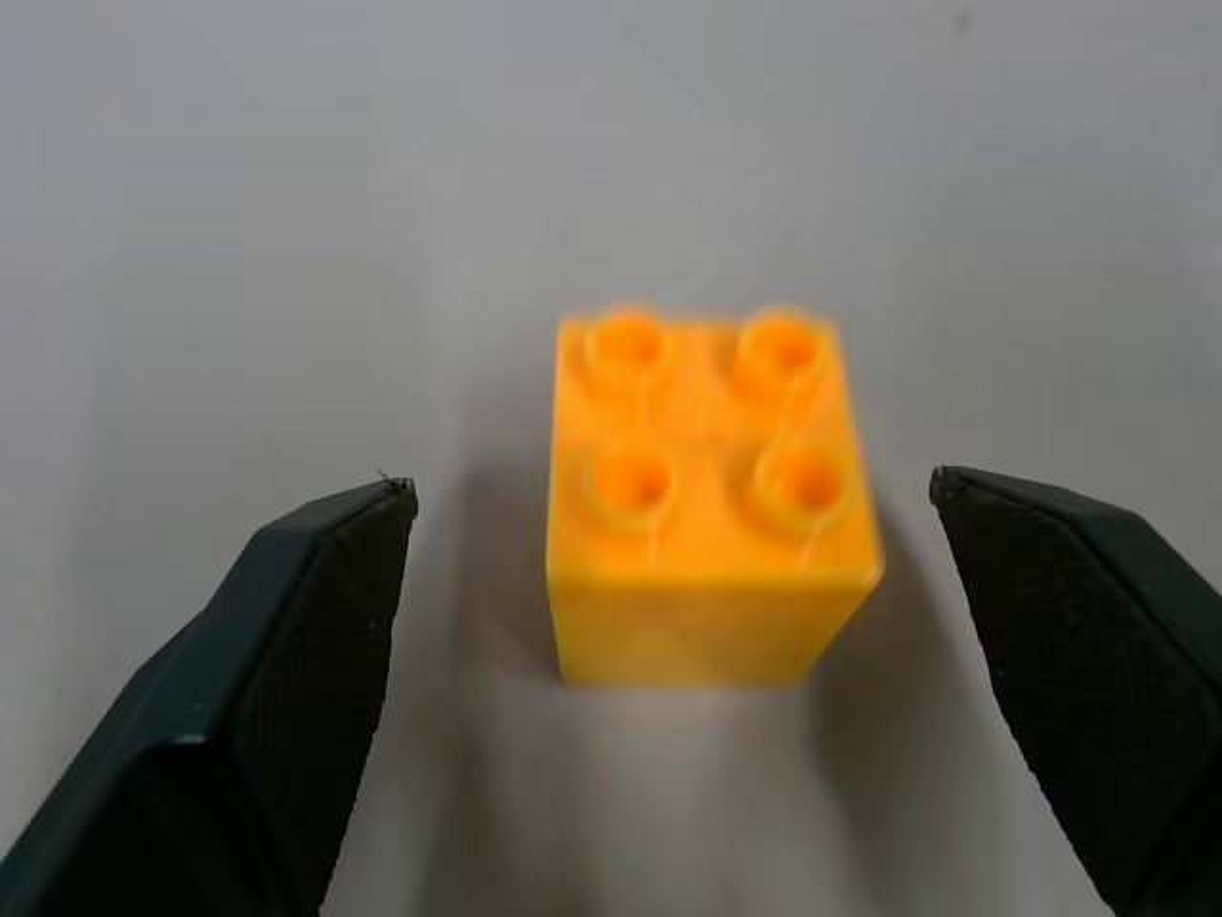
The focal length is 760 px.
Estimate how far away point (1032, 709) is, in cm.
7.8
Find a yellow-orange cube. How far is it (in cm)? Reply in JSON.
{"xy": [715, 553], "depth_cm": 7.4}
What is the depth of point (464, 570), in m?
0.10
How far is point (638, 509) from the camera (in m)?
0.08
